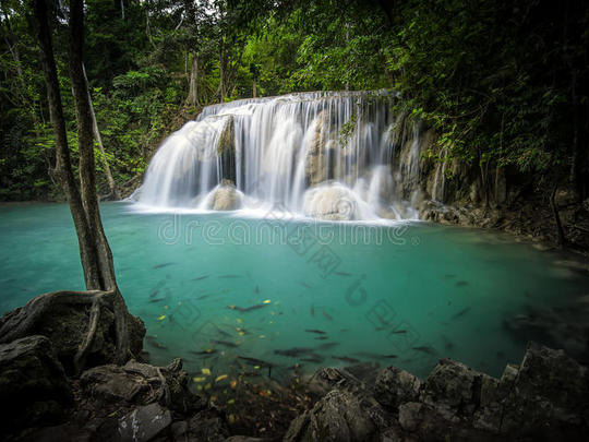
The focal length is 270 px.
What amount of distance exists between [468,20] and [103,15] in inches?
988

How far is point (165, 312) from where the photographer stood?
4264 mm

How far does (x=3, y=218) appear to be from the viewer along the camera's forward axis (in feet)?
37.1

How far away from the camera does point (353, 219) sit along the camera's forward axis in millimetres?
11071

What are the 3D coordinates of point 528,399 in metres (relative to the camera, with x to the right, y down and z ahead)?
(1.66, 1.27, 1.92)

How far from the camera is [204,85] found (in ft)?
75.0

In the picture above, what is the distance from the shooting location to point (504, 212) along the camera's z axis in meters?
9.12

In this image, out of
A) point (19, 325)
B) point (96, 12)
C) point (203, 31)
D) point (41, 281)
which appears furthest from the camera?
point (96, 12)

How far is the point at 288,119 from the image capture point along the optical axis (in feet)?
44.8

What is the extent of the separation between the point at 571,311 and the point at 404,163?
28.4ft

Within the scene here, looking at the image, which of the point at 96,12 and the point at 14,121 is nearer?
the point at 14,121

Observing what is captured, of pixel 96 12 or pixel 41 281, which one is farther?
pixel 96 12

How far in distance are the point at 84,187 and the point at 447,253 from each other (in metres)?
7.85

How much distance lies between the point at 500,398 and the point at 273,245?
645 centimetres

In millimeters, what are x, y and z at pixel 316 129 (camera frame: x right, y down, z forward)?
(1079, -4475, 12963)

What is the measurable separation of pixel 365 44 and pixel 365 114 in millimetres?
7819

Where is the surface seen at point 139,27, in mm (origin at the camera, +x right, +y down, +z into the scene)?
(-11214, -13912, 18854)

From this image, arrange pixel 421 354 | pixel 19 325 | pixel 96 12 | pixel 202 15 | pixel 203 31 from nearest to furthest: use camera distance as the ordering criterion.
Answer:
pixel 19 325
pixel 421 354
pixel 203 31
pixel 202 15
pixel 96 12

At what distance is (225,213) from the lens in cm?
1282

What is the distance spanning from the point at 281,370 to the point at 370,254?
16.0ft

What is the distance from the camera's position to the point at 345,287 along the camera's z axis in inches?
211

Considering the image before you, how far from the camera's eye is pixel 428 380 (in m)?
2.33

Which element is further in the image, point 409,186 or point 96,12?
point 96,12
